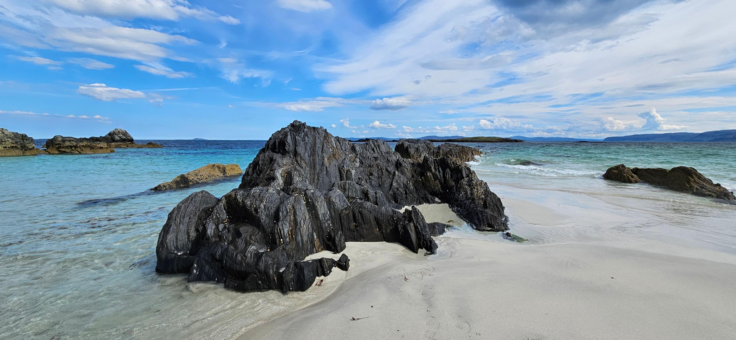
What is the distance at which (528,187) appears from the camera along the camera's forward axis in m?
13.7

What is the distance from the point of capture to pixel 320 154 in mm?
10219

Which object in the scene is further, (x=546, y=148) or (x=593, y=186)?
(x=546, y=148)

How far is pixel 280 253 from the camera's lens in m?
4.61

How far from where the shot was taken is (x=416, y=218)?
19.6 ft

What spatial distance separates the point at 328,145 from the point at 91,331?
25.7 feet

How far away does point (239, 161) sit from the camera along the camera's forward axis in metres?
34.0

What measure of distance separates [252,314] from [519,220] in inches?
273

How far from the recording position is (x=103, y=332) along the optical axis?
3.53 metres

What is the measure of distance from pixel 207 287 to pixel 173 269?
1.03 m

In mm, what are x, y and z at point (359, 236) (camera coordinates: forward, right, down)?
(6090, -183, 1360)

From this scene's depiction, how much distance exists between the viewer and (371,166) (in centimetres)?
1112

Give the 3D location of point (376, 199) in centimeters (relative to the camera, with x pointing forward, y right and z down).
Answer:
(867, 26, 85)

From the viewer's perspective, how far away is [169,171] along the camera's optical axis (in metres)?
21.1

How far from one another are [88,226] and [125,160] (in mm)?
28725

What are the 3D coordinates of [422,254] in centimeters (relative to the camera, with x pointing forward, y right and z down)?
(559, 103, 159)

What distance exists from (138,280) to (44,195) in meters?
11.2

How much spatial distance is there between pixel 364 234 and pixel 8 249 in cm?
740

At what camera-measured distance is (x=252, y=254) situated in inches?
180

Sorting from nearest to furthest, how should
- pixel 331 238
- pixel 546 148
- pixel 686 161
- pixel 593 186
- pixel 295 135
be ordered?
1. pixel 331 238
2. pixel 295 135
3. pixel 593 186
4. pixel 686 161
5. pixel 546 148

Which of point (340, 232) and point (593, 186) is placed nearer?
point (340, 232)

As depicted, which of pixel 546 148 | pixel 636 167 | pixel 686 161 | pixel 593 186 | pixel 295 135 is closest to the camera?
pixel 295 135

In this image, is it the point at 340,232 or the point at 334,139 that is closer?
the point at 340,232
